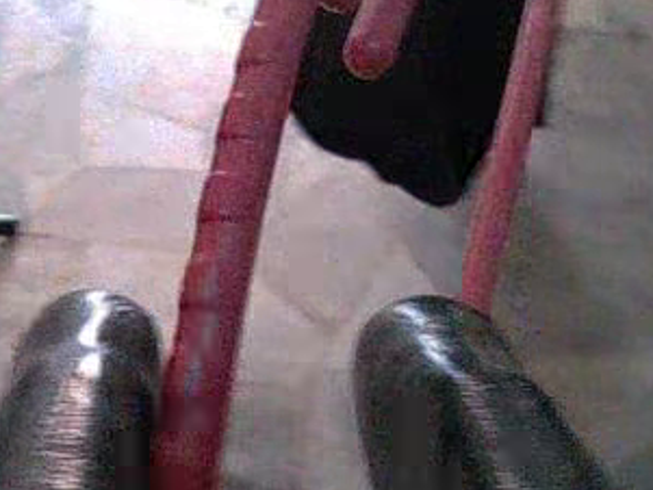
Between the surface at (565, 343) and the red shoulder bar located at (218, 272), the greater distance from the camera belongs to the surface at (565, 343).
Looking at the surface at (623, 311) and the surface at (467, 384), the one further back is the surface at (623, 311).
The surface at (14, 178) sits 1065 millimeters from the camera.
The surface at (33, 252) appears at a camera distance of 995 millimeters.
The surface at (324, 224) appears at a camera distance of 1018 millimeters.
